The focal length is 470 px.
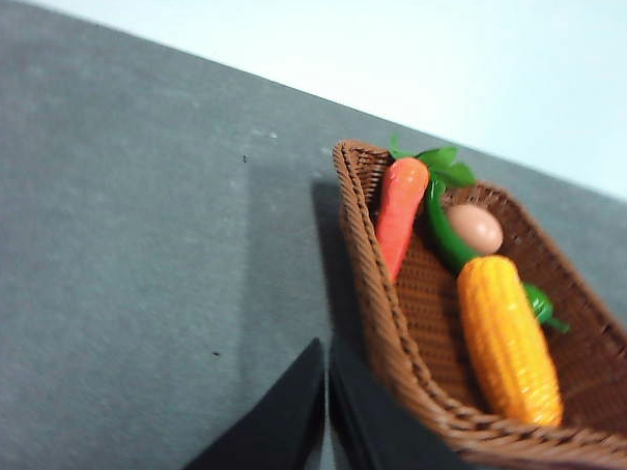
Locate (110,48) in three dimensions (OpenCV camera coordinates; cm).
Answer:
(-24.7, -22.8, 58.6)

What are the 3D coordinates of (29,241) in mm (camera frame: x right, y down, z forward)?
(-169, 4, 287)

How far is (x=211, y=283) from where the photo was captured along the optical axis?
12.32 inches

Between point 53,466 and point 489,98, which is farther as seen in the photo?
point 489,98

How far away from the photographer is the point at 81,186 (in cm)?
34.7

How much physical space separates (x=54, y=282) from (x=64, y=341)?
44 mm

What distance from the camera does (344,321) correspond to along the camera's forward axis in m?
0.33

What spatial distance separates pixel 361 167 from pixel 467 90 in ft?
1.34

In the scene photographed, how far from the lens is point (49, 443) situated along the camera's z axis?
20.1 centimetres

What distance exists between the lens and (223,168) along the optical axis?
442 mm

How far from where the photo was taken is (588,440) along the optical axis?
0.715 feet

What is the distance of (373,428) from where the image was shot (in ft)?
0.26

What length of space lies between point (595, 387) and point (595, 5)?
623 millimetres

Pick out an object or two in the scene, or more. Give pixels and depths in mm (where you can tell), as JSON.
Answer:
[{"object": "corn", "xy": [508, 340], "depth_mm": 281}, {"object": "green pepper", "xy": [537, 302]}, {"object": "small tan egg", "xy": [474, 227], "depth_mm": 424}, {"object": "carrot", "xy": [399, 208], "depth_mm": 382}, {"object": "brown wicker basket", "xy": [373, 300], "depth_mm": 253}]

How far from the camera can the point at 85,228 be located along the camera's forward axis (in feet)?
1.03

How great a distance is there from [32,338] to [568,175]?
882 mm

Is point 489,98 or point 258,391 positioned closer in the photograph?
point 258,391

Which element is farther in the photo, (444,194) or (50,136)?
(444,194)
